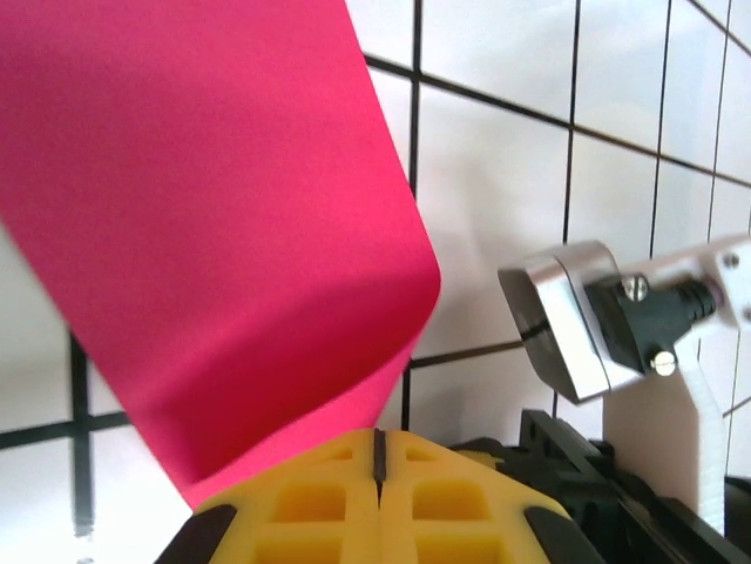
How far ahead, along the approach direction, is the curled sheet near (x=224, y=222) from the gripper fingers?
4.7 centimeters

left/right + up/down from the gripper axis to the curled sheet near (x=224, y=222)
Left: 4.1 centimeters; up: 3.3 centimeters

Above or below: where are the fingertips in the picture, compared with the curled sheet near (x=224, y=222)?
Below

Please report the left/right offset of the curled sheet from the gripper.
Left: 4.1 centimeters

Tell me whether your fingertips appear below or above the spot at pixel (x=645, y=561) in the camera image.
Above

